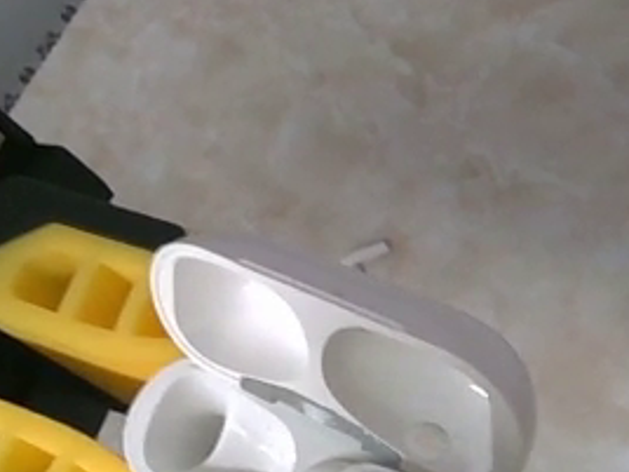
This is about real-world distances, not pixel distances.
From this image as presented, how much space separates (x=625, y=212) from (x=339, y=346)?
31.9 centimetres

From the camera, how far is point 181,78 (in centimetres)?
59.7

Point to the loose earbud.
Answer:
[364,252]

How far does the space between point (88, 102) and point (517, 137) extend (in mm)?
321

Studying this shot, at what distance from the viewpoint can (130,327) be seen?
151 millimetres

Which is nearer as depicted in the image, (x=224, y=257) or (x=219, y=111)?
(x=224, y=257)

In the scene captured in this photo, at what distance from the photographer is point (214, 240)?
0.128 metres

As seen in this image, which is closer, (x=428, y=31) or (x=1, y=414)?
(x=1, y=414)

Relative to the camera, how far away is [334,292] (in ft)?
0.378

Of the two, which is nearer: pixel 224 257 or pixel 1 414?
pixel 224 257

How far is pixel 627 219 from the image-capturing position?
1.321 ft

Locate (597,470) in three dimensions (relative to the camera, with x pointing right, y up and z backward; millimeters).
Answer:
(116, -96, -371)

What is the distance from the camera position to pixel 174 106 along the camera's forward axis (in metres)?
0.590

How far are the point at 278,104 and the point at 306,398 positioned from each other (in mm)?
430

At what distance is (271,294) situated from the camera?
12.2 centimetres

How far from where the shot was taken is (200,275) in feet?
0.426

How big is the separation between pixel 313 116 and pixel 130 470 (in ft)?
1.309

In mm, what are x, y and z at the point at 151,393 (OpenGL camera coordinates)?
(-24, -24, -141)
